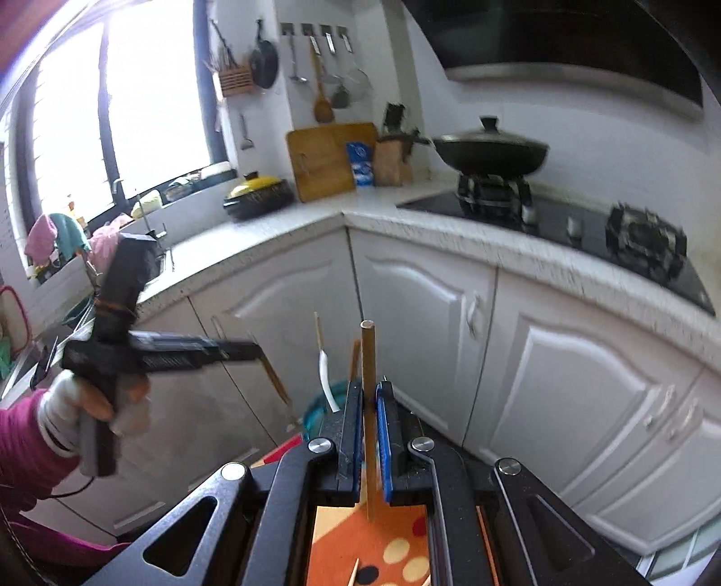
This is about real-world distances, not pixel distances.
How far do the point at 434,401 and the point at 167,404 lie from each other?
0.802 metres

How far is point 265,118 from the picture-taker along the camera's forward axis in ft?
2.914

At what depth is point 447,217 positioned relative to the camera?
55.1 centimetres

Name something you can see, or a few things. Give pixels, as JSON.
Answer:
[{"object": "wooden chopstick", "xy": [368, 360]}, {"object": "teal-rimmed cup", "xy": [315, 414]}, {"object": "thin brown utensil", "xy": [274, 382]}]

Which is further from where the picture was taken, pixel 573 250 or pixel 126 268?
pixel 573 250

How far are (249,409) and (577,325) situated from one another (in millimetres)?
872

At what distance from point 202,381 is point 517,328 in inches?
30.17

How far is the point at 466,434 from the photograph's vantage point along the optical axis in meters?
0.793

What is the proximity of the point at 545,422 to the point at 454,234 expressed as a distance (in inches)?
18.24

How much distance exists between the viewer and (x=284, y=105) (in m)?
0.756

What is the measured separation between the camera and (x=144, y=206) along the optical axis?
0.766m

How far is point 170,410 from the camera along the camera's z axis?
1.985ft

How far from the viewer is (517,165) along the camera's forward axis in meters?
0.507

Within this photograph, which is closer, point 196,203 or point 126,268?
point 126,268

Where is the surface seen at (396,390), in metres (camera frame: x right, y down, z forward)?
(0.126, 0.269, 1.024)

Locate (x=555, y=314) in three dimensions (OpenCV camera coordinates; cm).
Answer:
(33.2, -0.9, 39.6)

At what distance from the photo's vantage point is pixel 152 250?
17.9cm

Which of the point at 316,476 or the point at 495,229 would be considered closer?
the point at 316,476
